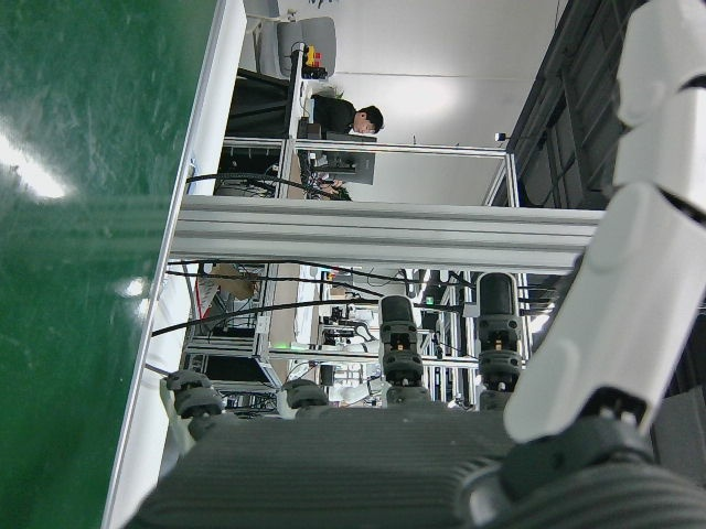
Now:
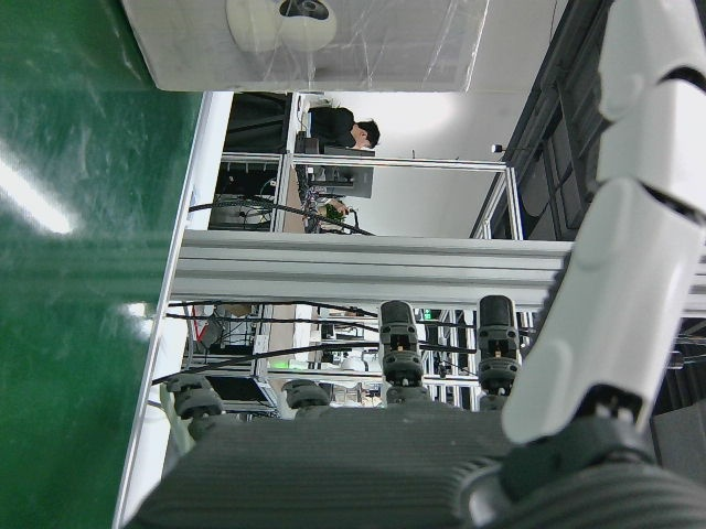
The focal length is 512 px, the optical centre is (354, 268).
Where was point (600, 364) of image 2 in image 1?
moved
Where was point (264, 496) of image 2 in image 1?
on the gripper
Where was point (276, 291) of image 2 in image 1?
[277, 251]
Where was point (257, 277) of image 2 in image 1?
[255, 238]
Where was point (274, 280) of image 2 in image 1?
[270, 241]
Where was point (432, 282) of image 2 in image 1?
[417, 244]
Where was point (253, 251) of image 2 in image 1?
[251, 215]
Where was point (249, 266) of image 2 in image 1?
[248, 228]
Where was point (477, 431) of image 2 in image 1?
on the gripper
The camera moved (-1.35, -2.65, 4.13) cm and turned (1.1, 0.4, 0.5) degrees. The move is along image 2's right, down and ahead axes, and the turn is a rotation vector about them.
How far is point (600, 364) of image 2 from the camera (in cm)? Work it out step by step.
Match in image 1: it moved, so can't triangulate
Depth ≈ 10.7 cm
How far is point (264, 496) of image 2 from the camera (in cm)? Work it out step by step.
Match in image 1: it moves with the camera, so can't triangulate
Depth ≈ 10.5 cm
